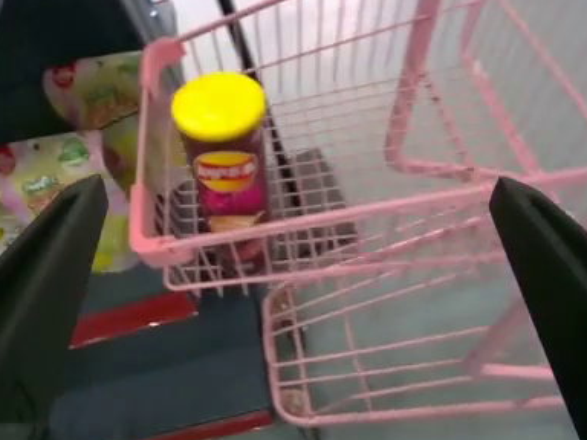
Prompt: Is the breadth of the yellow lid at (220, 101) smaller than 9.6 cm?
Response: yes

Prompt: What distance separates the yellow lid at (220, 101) from the camera? Use cm.
Response: 37.1 cm

